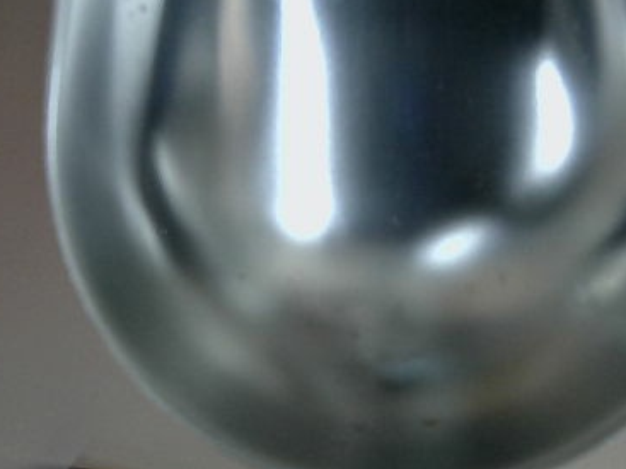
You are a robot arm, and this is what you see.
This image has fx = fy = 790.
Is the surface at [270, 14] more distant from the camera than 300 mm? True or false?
False

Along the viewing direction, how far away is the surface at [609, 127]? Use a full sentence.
The surface at [609, 127] appears at a camera distance of 105 mm.

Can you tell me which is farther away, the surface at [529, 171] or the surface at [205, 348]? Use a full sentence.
Measured from the camera, the farther of the surface at [529, 171] and the surface at [205, 348] is the surface at [529, 171].

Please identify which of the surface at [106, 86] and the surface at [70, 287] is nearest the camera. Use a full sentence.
In this photo, of the surface at [106, 86] and the surface at [70, 287], the one closer to the camera is the surface at [106, 86].

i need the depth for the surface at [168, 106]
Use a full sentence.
The estimated depth of the surface at [168, 106] from the camera is 104 mm.

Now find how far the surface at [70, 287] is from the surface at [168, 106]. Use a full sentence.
The 3D distance between the surface at [168, 106] and the surface at [70, 287] comes to 302 mm.

